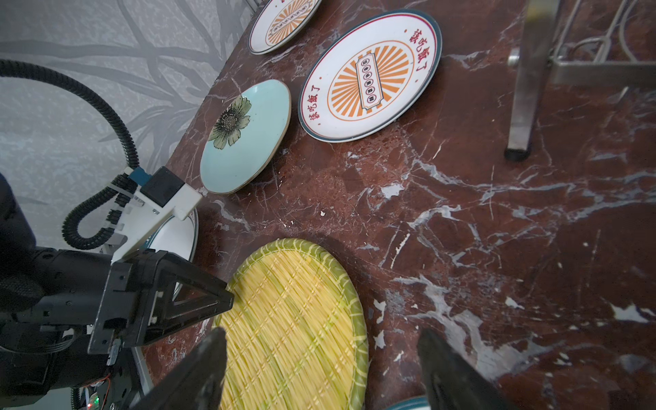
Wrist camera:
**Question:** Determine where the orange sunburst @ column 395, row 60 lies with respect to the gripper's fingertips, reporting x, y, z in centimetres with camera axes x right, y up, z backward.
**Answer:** [8.9, 21.4, -18.1]

